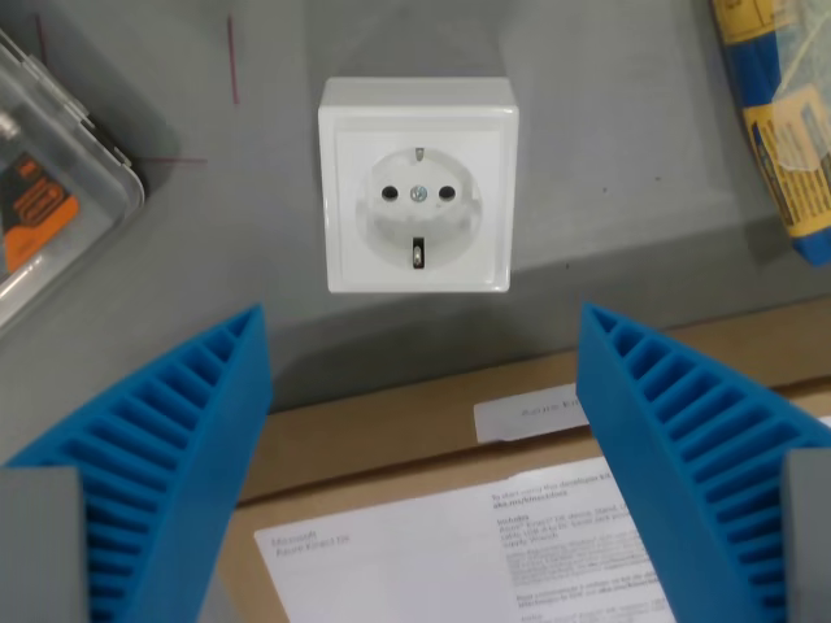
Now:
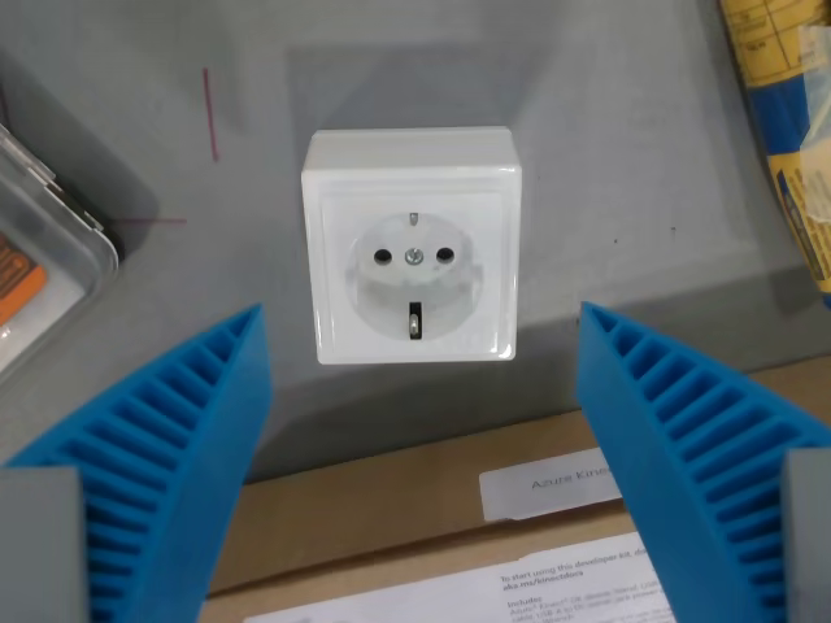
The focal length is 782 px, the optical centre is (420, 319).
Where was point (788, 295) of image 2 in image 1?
[763, 244]
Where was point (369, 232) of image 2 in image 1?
[378, 168]
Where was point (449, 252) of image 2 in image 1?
[451, 191]
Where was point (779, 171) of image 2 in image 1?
[754, 123]
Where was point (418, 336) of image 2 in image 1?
[421, 266]
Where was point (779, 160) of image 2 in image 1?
[753, 112]
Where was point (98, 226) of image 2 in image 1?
[126, 162]
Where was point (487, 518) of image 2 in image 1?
[480, 440]
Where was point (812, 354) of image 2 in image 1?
[783, 302]
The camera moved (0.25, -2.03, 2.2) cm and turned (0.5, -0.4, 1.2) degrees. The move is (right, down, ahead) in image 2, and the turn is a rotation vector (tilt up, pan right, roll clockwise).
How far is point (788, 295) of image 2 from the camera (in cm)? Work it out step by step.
Same point in image 1: (763, 244)
Lens distortion: small
Corrected for the turn = (763, 244) rotated by (-0.5, 0.4, -1.2) degrees = (768, 243)
Shift in y = 243 - 295 = -52 px
Pixels from centre = 243 - 319 = -76 px
Depth = (focal length * move down - pixels from centre * move ahead) / shift = (782 * (-2.03) - (-76) * 2.2) / (-52) = (-1587.46 - (-167.2)) / (-52) = -1420.26 / (-52) = 27.3 cm
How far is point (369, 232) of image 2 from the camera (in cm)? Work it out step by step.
Same point in image 1: (378, 168)
Lens distortion: small
Corrected for the turn = (378, 168) rotated by (-0.5, 0.4, -1.2) degrees = (380, 176)
Shift in y = 176 - 232 = -56 px
Pixels from centre = 176 - 319 = -143 px
Depth = (focal length * move down - pixels from centre * move ahead) / shift = (782 * (-2.03) - (-143) * 2.2) / (-56) = (-1587.46 - (-314.6)) / (-56) = -1272.86 / (-56) = 22.7 cm
